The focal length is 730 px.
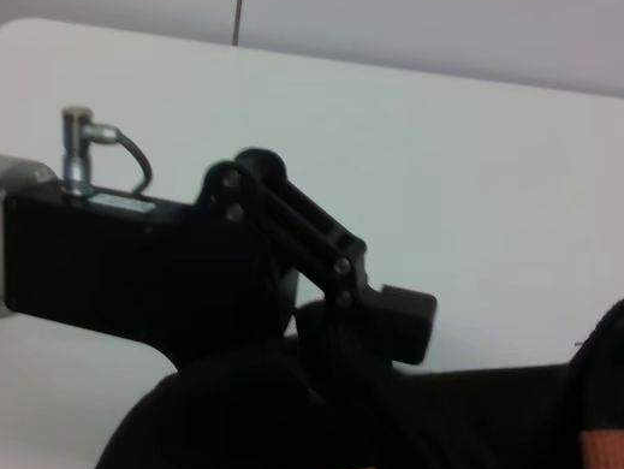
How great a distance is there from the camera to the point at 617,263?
47.7 centimetres

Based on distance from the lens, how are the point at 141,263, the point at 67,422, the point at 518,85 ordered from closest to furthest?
the point at 141,263, the point at 67,422, the point at 518,85

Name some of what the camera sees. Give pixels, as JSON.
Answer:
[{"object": "bag fabric", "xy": [265, 437]}]

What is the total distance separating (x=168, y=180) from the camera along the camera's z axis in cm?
45.6

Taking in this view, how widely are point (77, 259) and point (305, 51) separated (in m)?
0.422

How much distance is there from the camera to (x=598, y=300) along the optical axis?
0.447 meters

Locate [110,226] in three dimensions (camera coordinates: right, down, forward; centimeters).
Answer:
(-6.3, -0.2, 22.7)

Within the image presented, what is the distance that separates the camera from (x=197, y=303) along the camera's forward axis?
22.8 centimetres

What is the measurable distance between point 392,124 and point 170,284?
35.7 centimetres

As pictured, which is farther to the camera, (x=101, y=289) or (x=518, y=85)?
(x=518, y=85)

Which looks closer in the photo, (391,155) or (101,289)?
(101,289)

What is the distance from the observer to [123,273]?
0.759 ft

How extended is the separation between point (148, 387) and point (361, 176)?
22.1cm

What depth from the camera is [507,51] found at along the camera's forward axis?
0.625 metres

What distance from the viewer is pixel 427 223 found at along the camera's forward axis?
473 mm

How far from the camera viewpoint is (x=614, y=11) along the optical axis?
1.983ft

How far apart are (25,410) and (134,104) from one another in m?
0.254

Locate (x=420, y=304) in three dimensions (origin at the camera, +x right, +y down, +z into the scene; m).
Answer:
(0.032, 0.021, 0.216)
